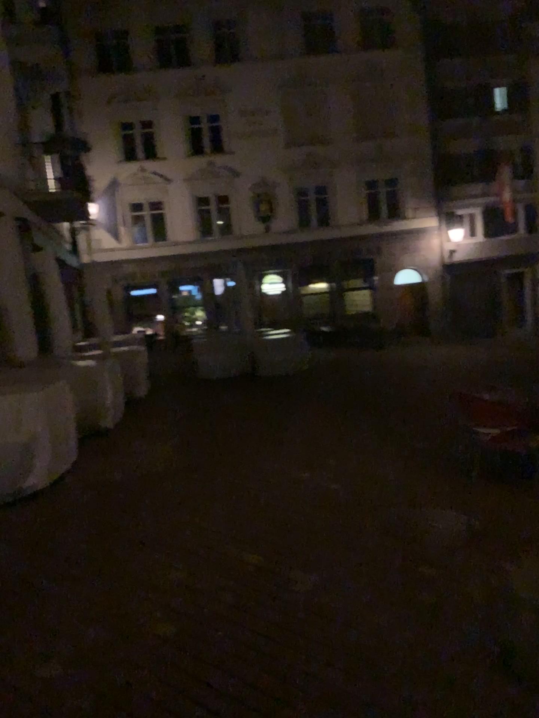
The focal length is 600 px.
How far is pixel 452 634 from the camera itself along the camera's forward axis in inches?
113

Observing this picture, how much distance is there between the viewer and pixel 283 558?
12.5ft

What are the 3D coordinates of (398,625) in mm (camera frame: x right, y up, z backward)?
(644, -1356, -2973)

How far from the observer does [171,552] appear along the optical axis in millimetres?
3922

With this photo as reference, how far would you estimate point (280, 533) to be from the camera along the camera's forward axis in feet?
13.8

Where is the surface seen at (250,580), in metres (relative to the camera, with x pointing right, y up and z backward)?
(-0.11, -1.34, -3.51)

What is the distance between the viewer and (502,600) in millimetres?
3064

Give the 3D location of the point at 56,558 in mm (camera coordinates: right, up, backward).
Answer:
(-1369, -1337, -3887)

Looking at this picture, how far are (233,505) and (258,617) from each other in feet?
5.61

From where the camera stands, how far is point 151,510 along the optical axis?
185 inches

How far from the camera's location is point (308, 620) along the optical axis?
3057 millimetres

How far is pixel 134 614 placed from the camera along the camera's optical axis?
3.15 metres

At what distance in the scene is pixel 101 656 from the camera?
278cm

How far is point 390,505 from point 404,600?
4.91 feet
